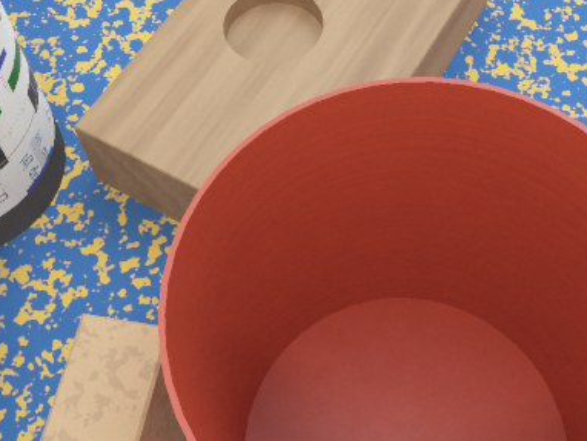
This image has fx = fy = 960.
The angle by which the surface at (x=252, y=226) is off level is 88°.
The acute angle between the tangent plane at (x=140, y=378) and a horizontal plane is 0°.
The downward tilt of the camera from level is 62°.
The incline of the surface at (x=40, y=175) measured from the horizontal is 89°.
